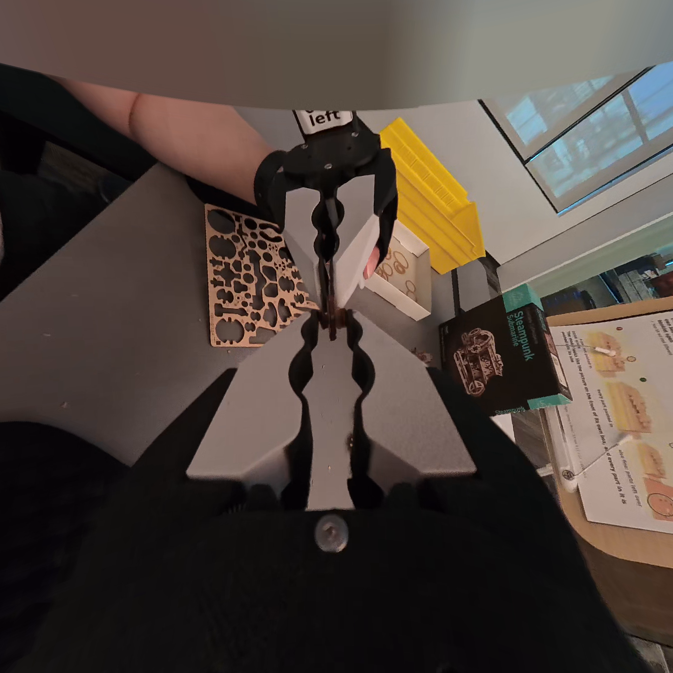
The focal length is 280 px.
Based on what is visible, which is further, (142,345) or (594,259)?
(594,259)

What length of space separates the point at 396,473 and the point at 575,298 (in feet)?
13.40

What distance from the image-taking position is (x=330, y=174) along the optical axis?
19.9 centimetres

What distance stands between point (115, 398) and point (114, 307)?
81mm

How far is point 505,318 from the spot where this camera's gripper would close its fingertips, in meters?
0.41

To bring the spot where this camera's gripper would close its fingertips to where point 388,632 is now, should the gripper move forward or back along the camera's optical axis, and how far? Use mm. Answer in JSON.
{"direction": "back", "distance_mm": 113}

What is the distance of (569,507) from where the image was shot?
1.153 ft

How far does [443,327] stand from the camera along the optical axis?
0.57m

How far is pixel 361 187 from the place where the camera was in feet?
0.60

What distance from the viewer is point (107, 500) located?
7.43 inches

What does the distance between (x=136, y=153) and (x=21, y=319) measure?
1.070 ft

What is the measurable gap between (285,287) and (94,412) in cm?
22.8

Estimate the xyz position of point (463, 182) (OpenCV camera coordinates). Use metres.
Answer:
(1.225, -1.493, 2.731)

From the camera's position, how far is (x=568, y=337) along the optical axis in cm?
45.8

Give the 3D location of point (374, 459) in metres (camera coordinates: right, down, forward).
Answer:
(0.010, 0.031, 0.070)

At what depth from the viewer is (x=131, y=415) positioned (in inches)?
8.99

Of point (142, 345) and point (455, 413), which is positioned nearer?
point (455, 413)

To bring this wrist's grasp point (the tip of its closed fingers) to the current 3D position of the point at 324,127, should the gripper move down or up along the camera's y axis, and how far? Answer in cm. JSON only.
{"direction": "up", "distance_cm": 14.8}

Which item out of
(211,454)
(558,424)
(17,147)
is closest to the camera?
(211,454)

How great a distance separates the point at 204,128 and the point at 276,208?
18.6cm

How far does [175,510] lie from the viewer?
2.25 inches

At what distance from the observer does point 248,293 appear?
326mm

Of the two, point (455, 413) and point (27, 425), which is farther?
point (27, 425)

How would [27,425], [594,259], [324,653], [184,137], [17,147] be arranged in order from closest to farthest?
[324,653], [27,425], [184,137], [17,147], [594,259]

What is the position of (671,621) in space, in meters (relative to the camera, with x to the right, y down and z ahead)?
(1.868, 1.587, 1.574)

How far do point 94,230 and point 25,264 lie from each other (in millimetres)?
140

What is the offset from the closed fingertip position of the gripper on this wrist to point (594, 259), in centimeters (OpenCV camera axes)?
(251.8, -73.4, 260.2)
